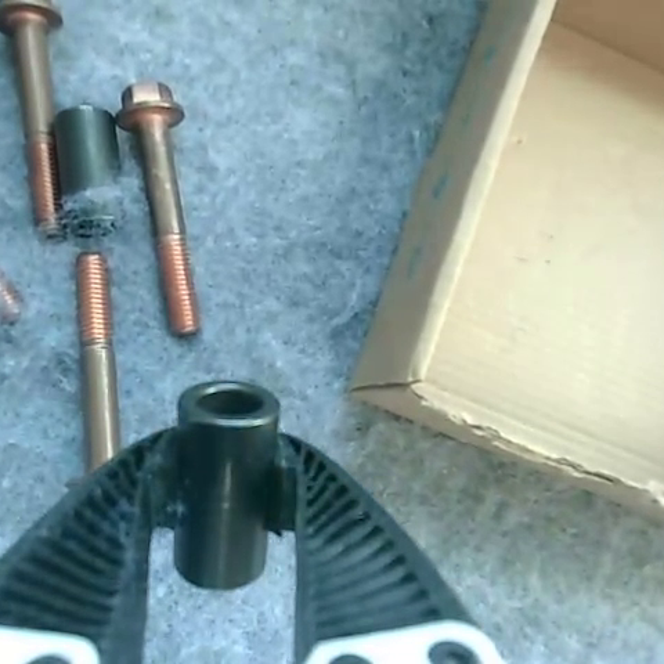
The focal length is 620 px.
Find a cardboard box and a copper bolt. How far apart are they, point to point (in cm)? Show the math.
Cardboard box: pixel (527, 331), depth ≈ 20.3 cm
Copper bolt: pixel (150, 109), depth ≈ 18.4 cm
Difference across the image ≈ 13.6 cm
Depth difference = 20.3 - 18.4 = 1.9 cm
Distance = √(difference across the image² + depth difference²) = √(13.6² + 1.9²) = 13.7 cm
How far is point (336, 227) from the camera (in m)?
0.201
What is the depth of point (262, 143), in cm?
20.2
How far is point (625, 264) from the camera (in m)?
0.211
